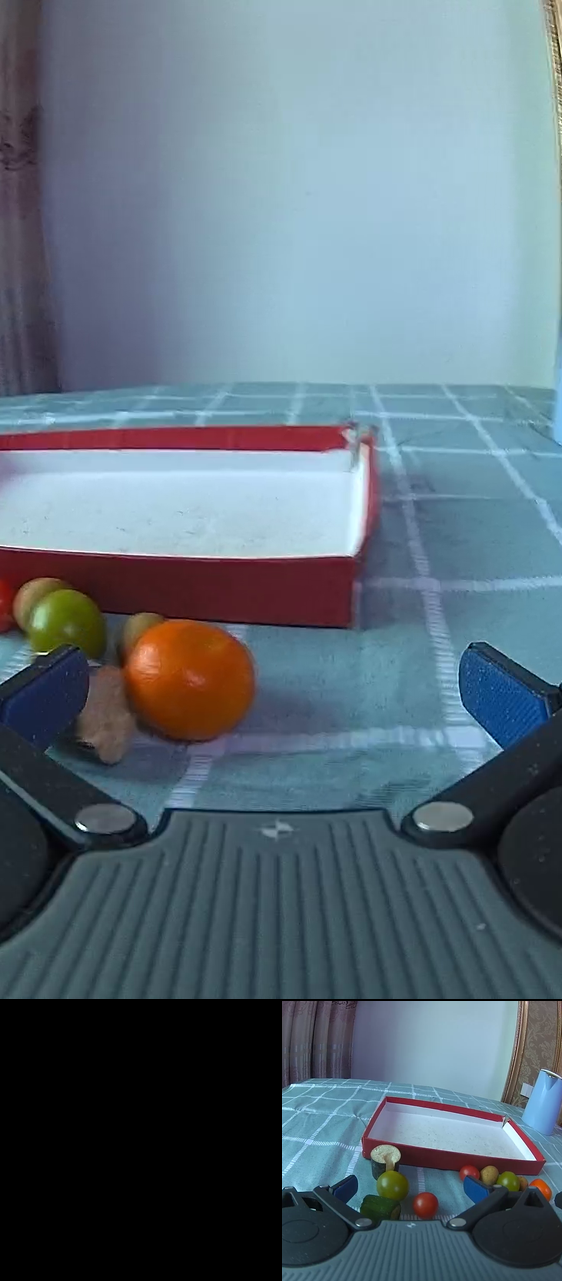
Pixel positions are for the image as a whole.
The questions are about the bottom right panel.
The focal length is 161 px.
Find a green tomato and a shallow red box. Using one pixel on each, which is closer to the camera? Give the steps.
Green tomato: at (392, 1185), depth ≈ 15.0 cm
Shallow red box: at (450, 1160), depth ≈ 20.6 cm
Comparison: 15.0 < 20.6
Closer to the camera: green tomato
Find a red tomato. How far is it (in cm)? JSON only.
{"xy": [425, 1204], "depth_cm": 14.3}
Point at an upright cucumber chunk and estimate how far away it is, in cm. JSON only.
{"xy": [385, 1161], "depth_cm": 17.4}
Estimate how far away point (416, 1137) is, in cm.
28.1
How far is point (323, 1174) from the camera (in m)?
0.174
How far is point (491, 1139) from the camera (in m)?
0.320
